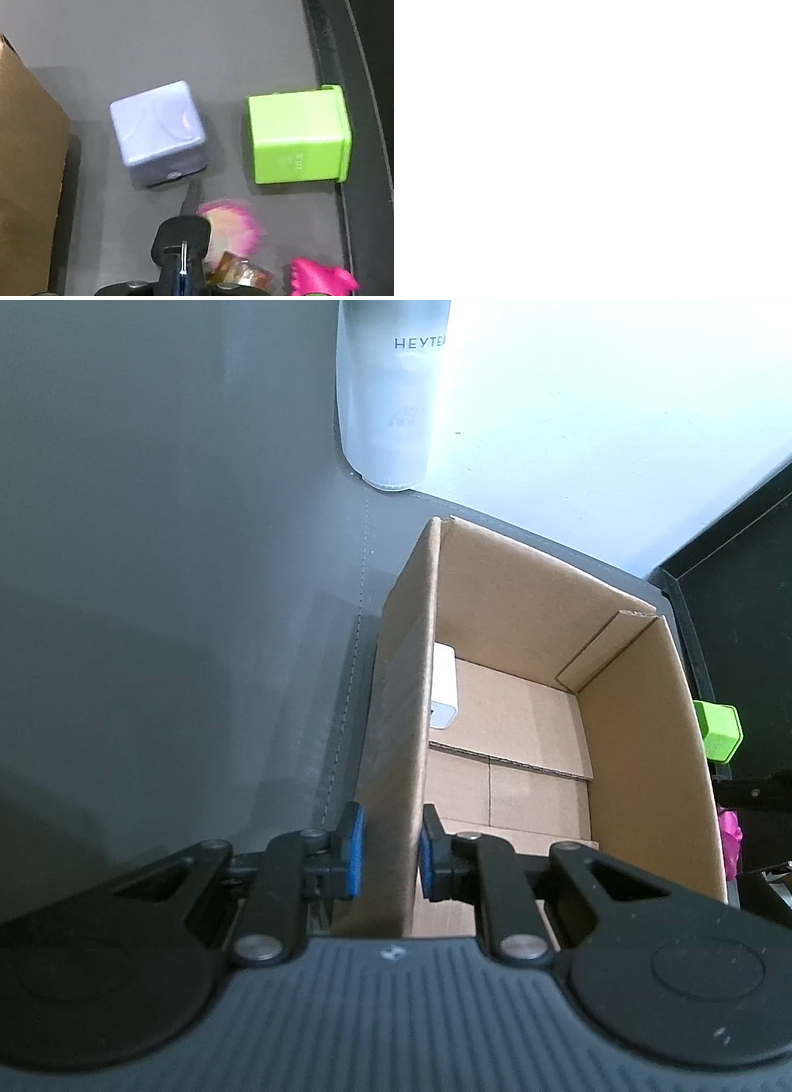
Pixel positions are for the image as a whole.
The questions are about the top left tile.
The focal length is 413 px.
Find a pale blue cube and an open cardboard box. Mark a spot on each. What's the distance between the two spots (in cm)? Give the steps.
Pale blue cube: at (160, 138), depth ≈ 20.1 cm
Open cardboard box: at (7, 161), depth ≈ 15.8 cm
Offset across the image ≈ 6.1 cm
Depth offset = 20.1 - 15.8 = 4.3 cm
Total distance = sqrt(offset across the image^2 + depth offset^2) = sqrt(6.1^2 + 4.3^2) = 7.5 cm
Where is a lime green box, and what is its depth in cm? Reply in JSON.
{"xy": [296, 138], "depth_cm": 19.5}
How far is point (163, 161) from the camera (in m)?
0.204
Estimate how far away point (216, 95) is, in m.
0.254
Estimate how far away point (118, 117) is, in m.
0.206
